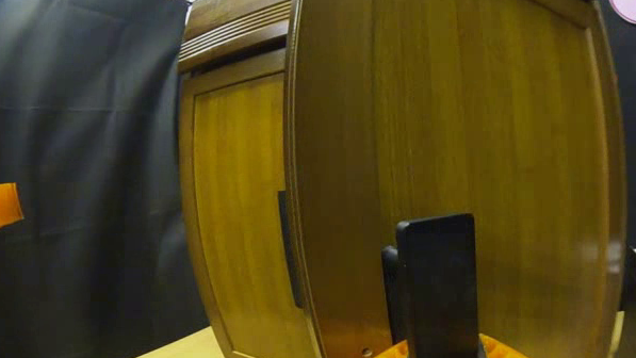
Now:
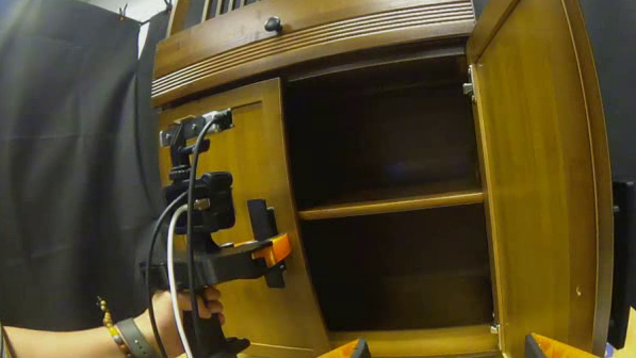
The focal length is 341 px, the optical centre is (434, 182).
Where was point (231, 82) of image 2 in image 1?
[274, 41]
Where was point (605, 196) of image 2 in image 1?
moved
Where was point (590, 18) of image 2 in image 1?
out of view
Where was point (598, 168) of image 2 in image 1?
moved
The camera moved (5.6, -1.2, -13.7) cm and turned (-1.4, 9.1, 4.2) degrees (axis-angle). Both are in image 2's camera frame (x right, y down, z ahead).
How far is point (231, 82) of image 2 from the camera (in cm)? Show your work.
Match in image 1: (274, 41)
Lens distortion: too large to triangulate
Depth by eye ≈ 46.1 cm
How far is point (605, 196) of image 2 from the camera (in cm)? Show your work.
Match in image 1: it moved, so can't triangulate
Depth by eye ≈ 14.8 cm
